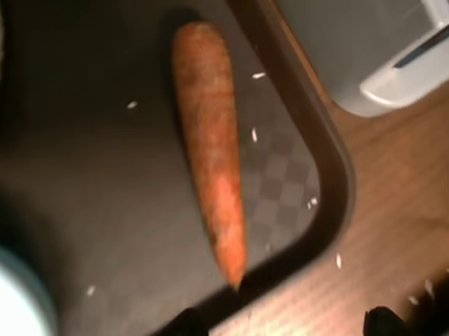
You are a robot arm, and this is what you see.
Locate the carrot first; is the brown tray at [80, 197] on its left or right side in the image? left
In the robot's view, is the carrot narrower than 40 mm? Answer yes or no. yes
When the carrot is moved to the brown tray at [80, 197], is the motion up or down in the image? down
